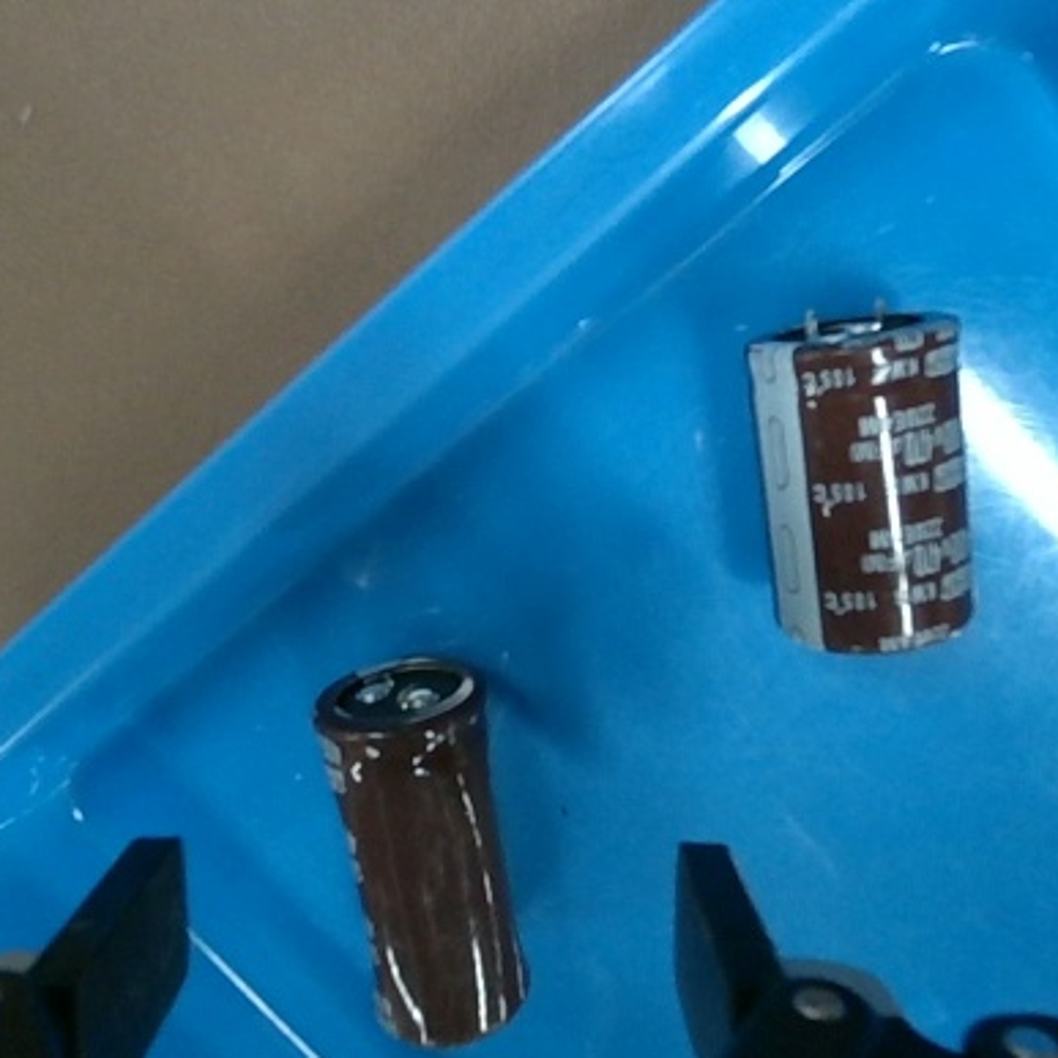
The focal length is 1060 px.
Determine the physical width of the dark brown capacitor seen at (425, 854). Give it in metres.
0.024 metres
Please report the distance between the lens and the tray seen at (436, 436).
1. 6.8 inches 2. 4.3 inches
1
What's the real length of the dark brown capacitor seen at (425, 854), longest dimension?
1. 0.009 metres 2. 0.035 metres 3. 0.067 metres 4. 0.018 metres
3
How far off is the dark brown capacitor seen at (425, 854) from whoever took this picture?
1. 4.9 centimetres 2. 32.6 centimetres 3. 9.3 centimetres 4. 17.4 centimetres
4
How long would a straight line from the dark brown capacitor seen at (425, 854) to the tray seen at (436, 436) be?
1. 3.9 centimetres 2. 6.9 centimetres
2
